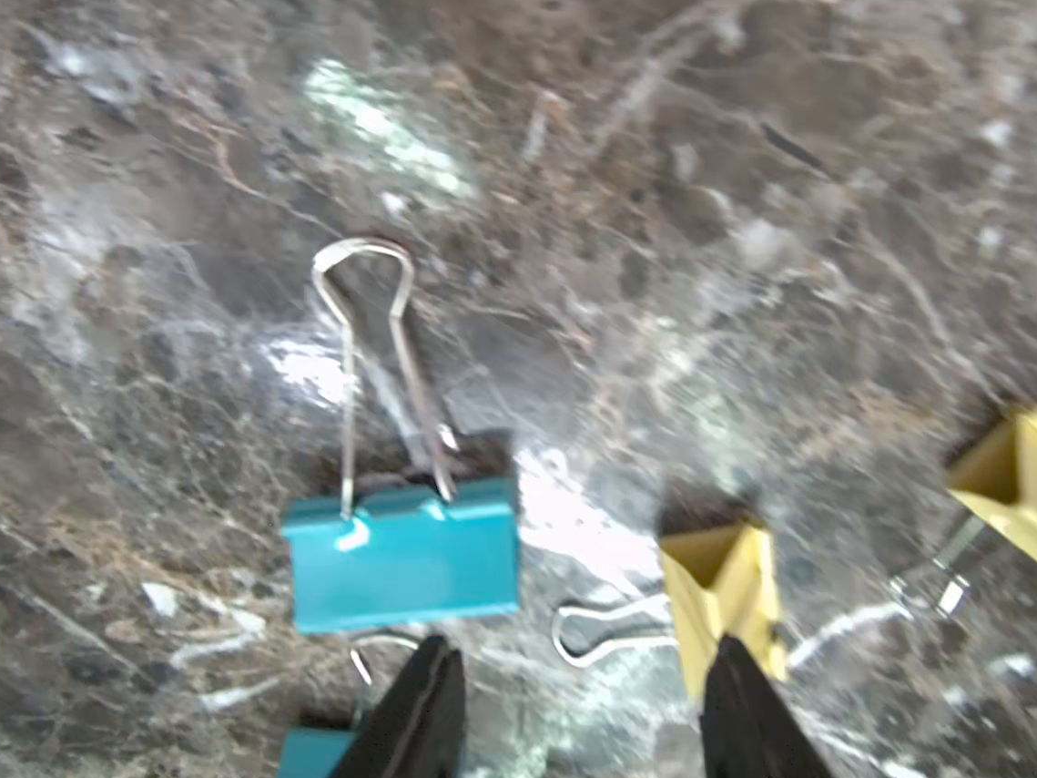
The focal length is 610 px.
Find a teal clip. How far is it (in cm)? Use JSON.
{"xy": [398, 557], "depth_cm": 13.6}
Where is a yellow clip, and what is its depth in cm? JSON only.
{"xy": [1017, 480], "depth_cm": 13.8}
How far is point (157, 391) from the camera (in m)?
0.14
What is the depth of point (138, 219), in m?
0.12
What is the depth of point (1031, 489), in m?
0.14
